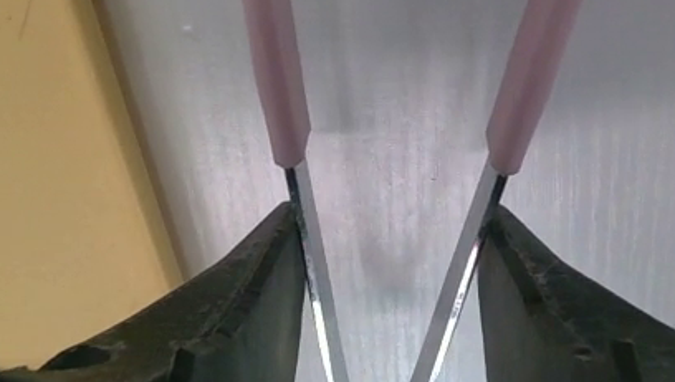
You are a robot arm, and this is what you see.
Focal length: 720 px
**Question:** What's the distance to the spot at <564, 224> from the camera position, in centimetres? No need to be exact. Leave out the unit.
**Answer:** 17

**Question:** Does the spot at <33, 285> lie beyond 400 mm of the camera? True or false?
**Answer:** false

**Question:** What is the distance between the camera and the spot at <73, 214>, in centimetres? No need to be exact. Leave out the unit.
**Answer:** 19

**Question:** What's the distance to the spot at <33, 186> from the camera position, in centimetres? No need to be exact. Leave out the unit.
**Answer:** 18

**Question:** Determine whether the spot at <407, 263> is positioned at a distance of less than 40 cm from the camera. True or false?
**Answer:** true

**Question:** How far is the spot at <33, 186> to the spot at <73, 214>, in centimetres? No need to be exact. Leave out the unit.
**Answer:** 1

